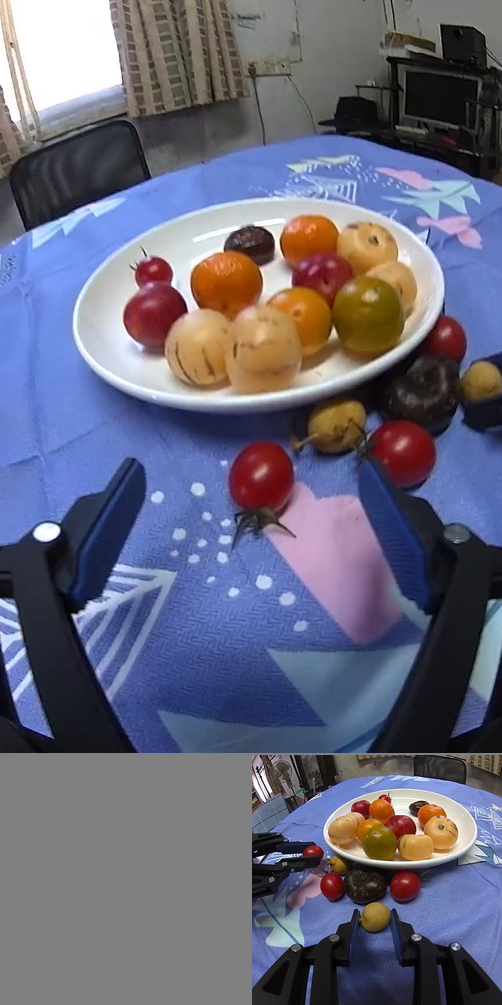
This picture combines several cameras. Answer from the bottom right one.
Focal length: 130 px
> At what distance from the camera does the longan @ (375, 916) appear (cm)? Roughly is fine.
I'd estimate 11 cm.
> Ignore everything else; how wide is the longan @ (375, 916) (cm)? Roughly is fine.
Looks like 3 cm.
